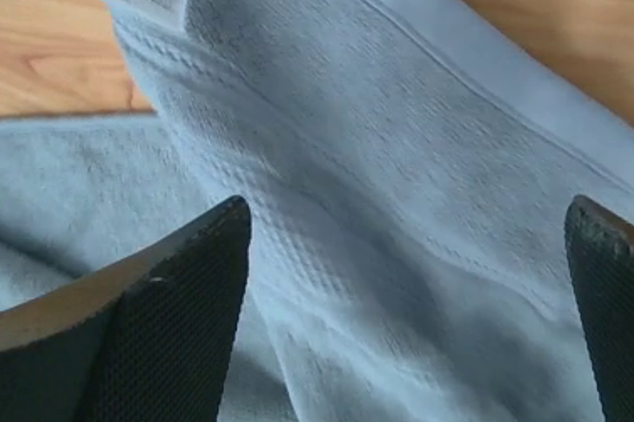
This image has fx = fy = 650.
The grey fleece towel located at (407, 157) is located 0.066 m from the end effector's fingertips.
